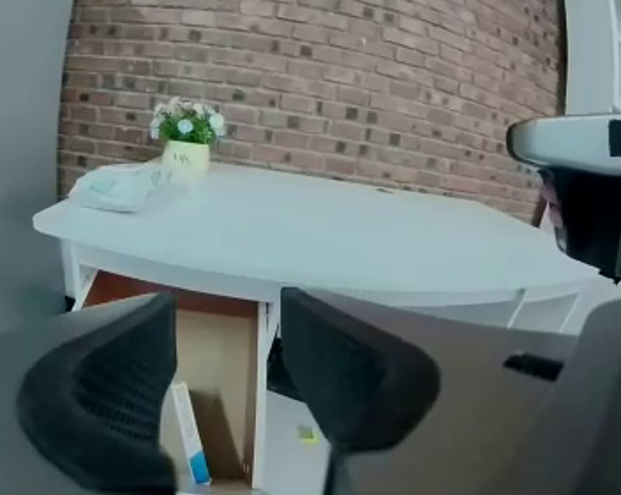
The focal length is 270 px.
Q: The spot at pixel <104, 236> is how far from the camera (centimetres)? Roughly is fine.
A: I'd say 25 cm.
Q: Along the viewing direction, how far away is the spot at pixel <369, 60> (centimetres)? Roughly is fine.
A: 76 cm from the camera.
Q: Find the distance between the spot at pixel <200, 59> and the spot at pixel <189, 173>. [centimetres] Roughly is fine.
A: That's roughly 39 cm.
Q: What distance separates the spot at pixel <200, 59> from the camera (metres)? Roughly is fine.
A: Roughly 0.61 m from the viewpoint.
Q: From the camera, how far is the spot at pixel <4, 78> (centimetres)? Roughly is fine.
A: That's 25 cm.
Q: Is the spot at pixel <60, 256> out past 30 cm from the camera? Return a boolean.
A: True
